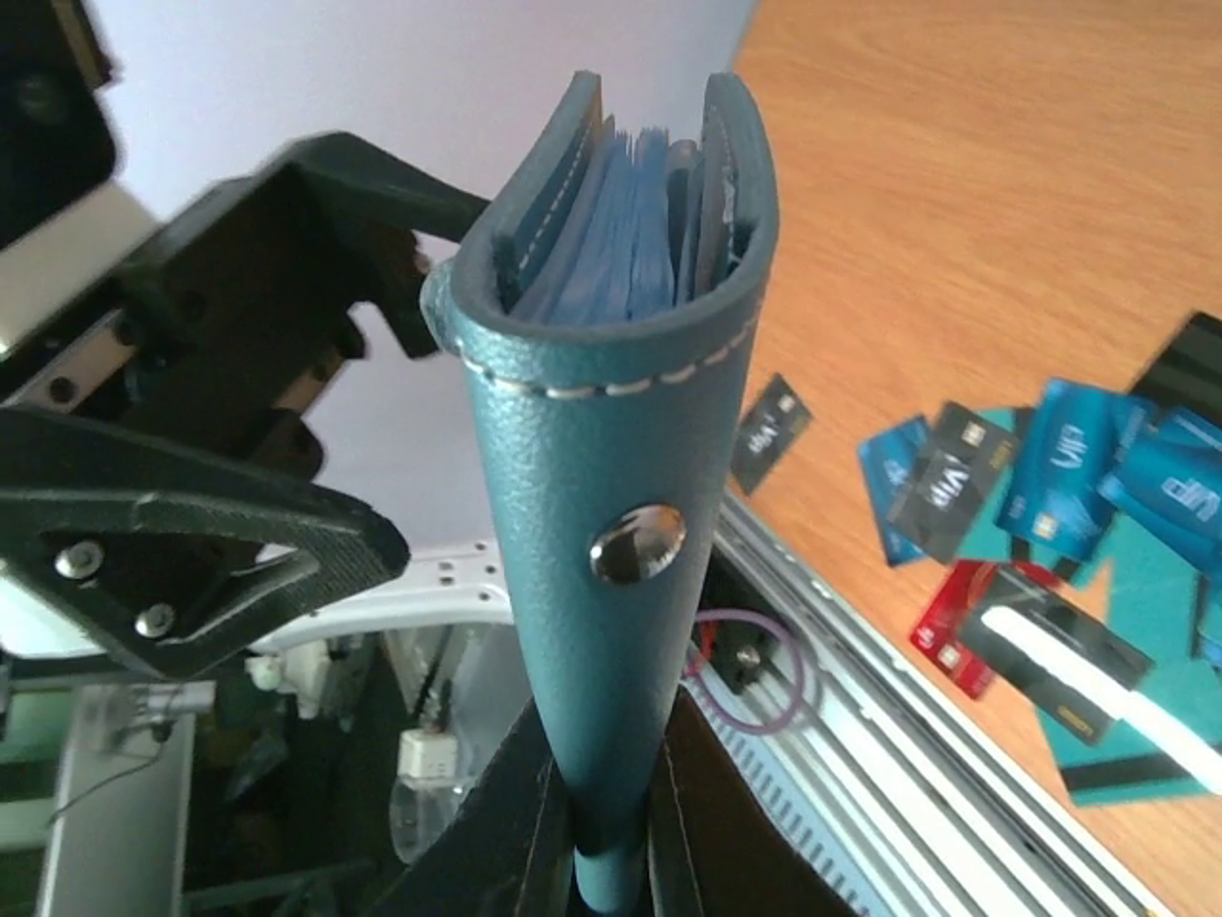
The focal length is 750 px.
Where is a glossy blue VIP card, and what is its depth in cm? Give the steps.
Position in the image: (1083, 425)
Opposite edges: (1043, 544), (1100, 390)
Size in pixels = √((1100 - 1043)² + (544 - 390)²) = 164 px
Real size ≈ 8.4 cm
Depth = focal length × real size / size in pixels = 750 × 8.4 / 164 = 38.4 cm
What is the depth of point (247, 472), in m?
0.131
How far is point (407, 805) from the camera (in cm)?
87.6
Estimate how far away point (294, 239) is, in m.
0.200
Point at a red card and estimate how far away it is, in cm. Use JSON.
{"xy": [965, 583], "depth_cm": 42.7}
